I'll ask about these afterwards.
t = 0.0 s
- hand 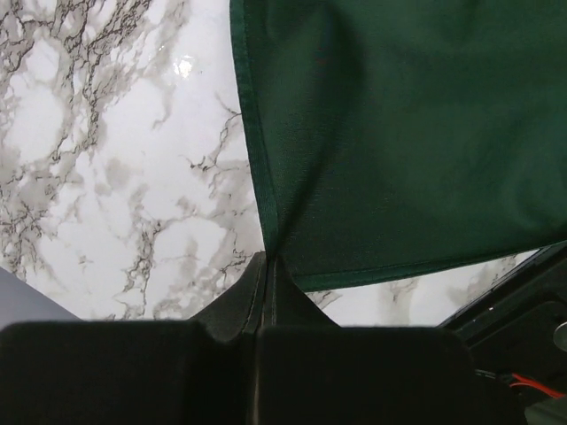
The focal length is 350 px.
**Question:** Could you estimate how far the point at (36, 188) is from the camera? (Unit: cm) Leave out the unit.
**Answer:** 30.8

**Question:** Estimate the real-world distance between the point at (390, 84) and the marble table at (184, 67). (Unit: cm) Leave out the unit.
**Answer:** 13.0

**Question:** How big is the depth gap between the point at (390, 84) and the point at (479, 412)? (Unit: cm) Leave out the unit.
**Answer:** 16.8

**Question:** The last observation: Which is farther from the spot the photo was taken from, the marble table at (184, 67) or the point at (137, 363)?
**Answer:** marble table at (184, 67)

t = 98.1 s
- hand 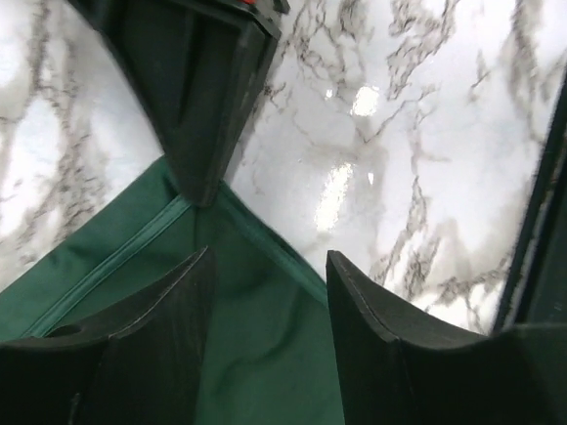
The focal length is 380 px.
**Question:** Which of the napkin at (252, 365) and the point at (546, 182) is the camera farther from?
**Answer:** point at (546, 182)

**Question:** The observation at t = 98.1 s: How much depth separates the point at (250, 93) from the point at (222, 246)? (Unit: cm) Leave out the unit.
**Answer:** 4.4

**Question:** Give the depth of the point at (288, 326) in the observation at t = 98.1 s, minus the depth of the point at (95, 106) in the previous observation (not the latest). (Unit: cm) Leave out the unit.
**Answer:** -3.6

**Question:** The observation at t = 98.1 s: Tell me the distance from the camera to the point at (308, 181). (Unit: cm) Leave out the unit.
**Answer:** 22.7

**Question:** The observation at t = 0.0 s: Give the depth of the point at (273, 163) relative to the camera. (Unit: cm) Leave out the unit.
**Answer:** 22.8

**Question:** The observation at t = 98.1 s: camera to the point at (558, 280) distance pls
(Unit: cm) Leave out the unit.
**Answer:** 25.7

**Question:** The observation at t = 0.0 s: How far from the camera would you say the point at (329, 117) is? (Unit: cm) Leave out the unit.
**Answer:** 21.1

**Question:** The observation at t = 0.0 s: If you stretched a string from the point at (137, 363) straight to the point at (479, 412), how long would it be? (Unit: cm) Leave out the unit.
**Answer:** 3.1

